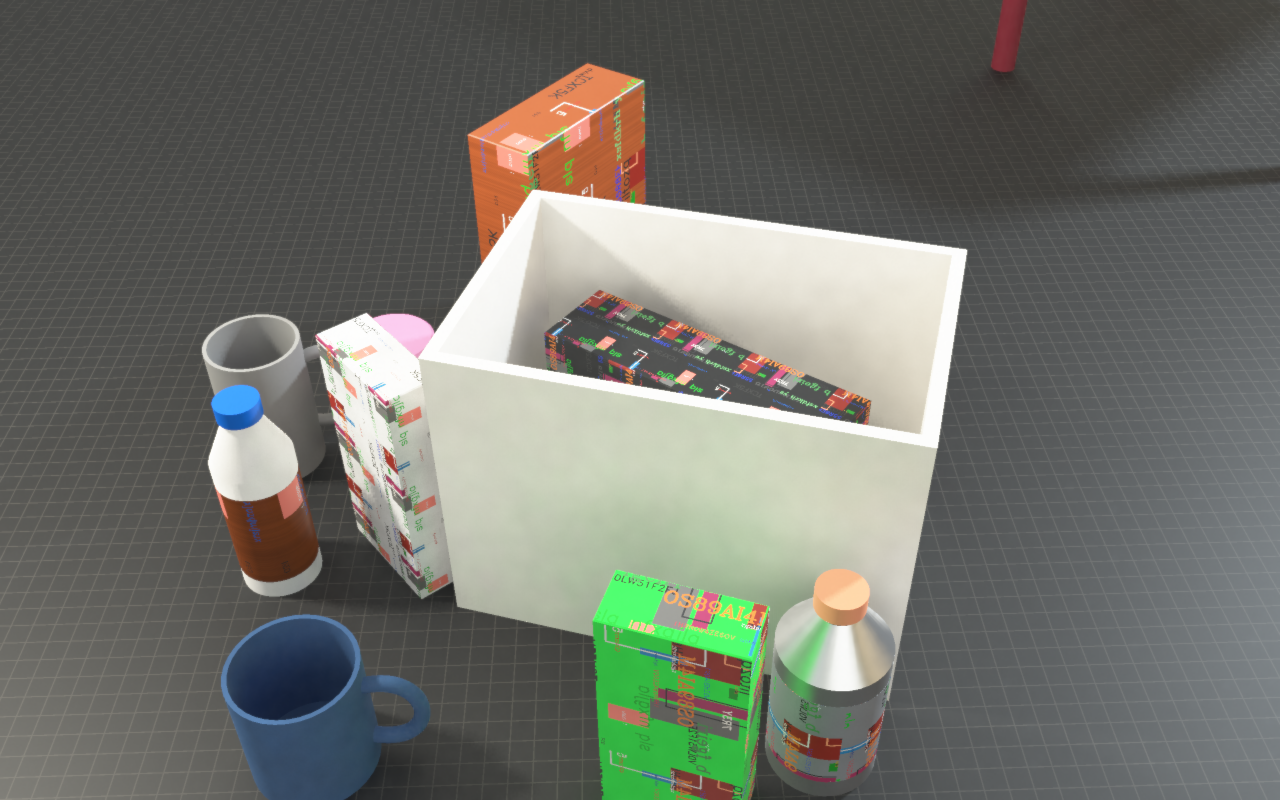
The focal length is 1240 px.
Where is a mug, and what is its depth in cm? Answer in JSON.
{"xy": [301, 684], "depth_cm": 78.9}
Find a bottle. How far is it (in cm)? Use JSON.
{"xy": [262, 496], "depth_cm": 81.8}
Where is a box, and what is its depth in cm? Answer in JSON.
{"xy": [677, 691], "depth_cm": 65.7}
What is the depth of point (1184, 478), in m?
0.961
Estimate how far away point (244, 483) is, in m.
0.808
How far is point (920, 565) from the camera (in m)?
0.894
